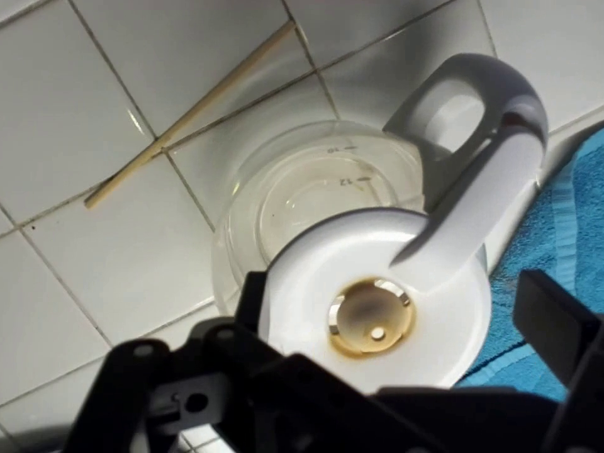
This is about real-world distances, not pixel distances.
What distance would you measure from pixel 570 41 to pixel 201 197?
0.871ft

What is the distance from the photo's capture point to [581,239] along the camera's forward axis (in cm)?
34.5

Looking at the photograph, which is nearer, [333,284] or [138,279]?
[333,284]

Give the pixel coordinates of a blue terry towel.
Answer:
[600,227]

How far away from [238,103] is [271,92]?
0.88 inches

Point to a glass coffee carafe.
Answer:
(311,195)

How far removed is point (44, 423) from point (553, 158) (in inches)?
17.07

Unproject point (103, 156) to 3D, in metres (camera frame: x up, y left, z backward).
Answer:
(0.045, 0.128, -0.299)

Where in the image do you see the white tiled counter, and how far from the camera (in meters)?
(134, 283), 0.331 meters

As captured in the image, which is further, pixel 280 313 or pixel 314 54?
pixel 314 54

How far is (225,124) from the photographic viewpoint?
29.9cm

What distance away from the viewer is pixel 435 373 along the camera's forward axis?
20.7 centimetres

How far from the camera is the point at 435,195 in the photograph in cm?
18.8

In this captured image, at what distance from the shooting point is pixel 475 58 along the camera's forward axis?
0.226 metres

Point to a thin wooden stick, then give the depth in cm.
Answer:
(191, 116), 29.4 cm

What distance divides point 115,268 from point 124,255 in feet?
0.043

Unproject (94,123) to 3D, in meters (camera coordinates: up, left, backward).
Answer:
(0.065, 0.130, -0.291)

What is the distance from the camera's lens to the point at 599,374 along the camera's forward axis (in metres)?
0.091

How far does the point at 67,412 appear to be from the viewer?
36.2 cm

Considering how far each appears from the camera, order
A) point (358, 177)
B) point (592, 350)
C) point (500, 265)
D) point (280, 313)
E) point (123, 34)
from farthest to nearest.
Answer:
point (500, 265), point (358, 177), point (123, 34), point (280, 313), point (592, 350)

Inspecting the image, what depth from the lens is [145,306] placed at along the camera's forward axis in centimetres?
33.8
